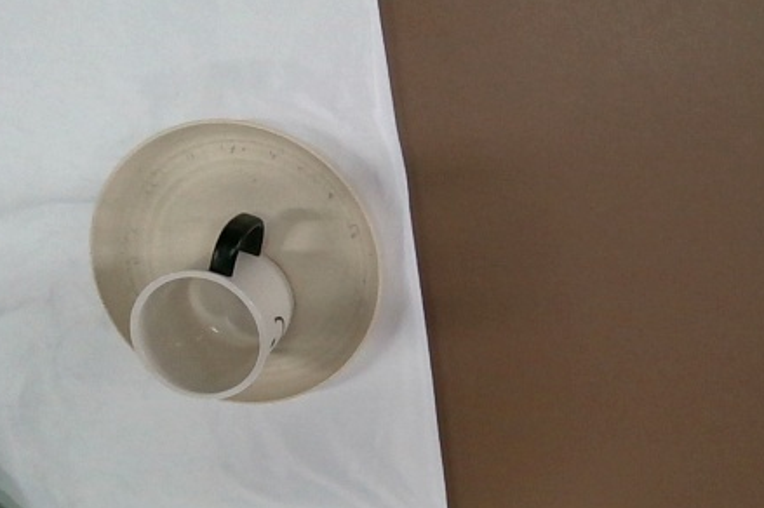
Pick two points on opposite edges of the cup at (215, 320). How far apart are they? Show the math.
Real span ≈ 11.6 cm
Endpoints: (152, 371), (281, 270)
Span in pixels = √((281 - 152)² + (371 - 270)²) = 164 px
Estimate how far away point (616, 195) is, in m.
0.518
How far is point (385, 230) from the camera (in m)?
0.527
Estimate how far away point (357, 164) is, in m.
0.512
